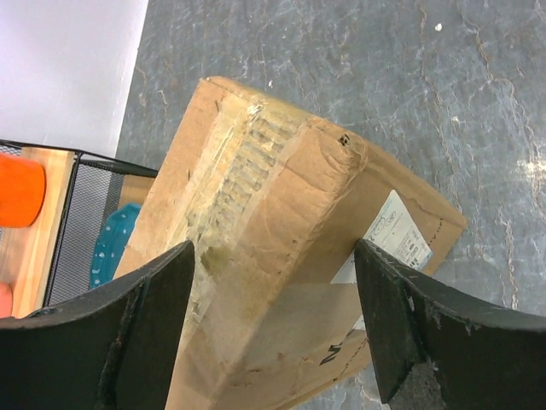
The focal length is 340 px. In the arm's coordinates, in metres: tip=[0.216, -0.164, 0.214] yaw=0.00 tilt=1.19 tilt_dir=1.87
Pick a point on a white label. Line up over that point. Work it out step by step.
White label: pixel (393, 231)
Spot straight below the gripper: (274, 248)
Offset right in the image ~ 0.039 m
Offset up in the image ~ 0.009 m
Image right, in the arm's axes = (cos(yaw), sin(yaw)) = (cos(0.00), sin(0.00)) = (1.000, 0.000)
Image up, in the arm's axes = (-sin(yaw), cos(yaw)) = (0.000, 1.000)
Move = offset right * image right + offset up * image up = 0.039 * (1.000, 0.000) + 0.009 * (0.000, 1.000) = (0.039, 0.009) m
Goal = tip + move = (0.216, -0.164) + (0.039, 0.009) = (0.255, -0.155) m
Distance to move = sqrt(0.039**2 + 0.009**2) = 0.040 m
Lined up already (within 0.02 m)? 0.040 >= 0.02, so no
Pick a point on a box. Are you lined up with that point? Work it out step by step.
Box: pixel (274, 190)
Spot straight below the gripper: (274, 248)
Offset right in the image ~ 0.012 m
Offset up in the image ~ 0.021 m
Image right, in the arm's axes = (cos(yaw), sin(yaw)) = (cos(0.00), sin(0.00)) = (1.000, 0.000)
Image up, in the arm's axes = (-sin(yaw), cos(yaw)) = (0.000, 1.000)
Move = offset right * image right + offset up * image up = 0.012 * (1.000, 0.000) + 0.021 * (0.000, 1.000) = (0.012, 0.021) m
Goal = tip + move = (0.216, -0.164) + (0.012, 0.021) = (0.228, -0.143) m
Distance to move = sqrt(0.012**2 + 0.021**2) = 0.024 m
Lined up (within 0.02 m)? 0.024 >= 0.02, so no
